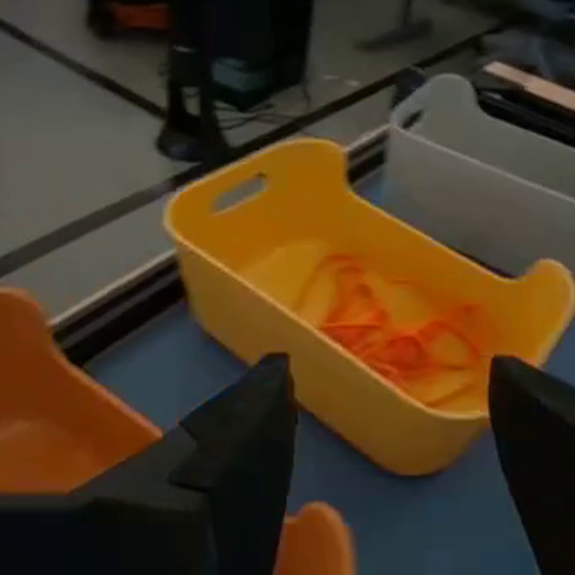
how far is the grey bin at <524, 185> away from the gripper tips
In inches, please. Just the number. 11.7
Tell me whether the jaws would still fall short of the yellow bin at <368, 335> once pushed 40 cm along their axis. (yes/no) No
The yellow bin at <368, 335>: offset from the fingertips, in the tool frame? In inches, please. right 0.1, down 3.5, forward 8.5
